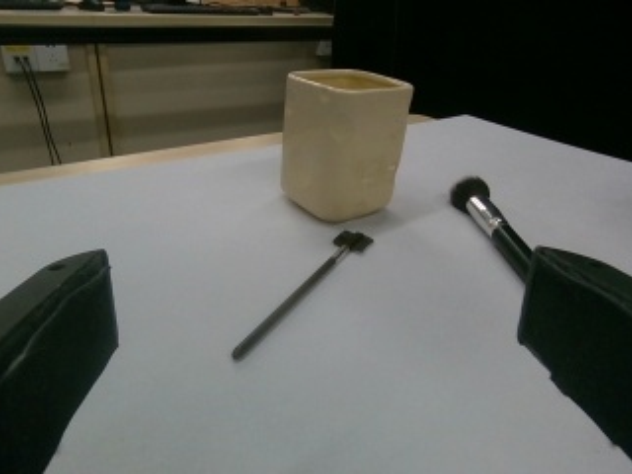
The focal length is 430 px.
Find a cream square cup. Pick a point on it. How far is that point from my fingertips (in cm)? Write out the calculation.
Where the fingertips would meet: pixel (311, 266), depth ≈ 11.4 cm
Cream square cup: pixel (346, 111), depth ≈ 30.4 cm
Ahead = object depth − fingertip depth = 30.4 − 11.4 = 19.0 cm
Right of the fingertips ≈ 4.1 cm
Down from the fingertips ≈ -9.7 cm
Straight-line distance = √(ahead² + right² + down²) = √(19.0² + 4.1² + (-9.7)²) = 21.7 cm
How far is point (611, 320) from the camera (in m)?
0.069
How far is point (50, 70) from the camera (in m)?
1.273
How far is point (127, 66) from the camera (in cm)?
142.2
